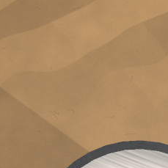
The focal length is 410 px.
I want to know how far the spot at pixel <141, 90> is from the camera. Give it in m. It's roughly 0.266m from the lens.
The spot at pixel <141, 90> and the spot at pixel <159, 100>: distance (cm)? Best guess: 1.3cm.
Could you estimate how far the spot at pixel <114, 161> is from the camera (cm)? About 12.6cm from the camera.
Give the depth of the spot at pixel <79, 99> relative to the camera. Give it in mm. About 269mm from the camera.
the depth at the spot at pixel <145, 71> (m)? Looks like 0.272m.
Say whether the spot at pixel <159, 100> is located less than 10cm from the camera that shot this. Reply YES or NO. NO
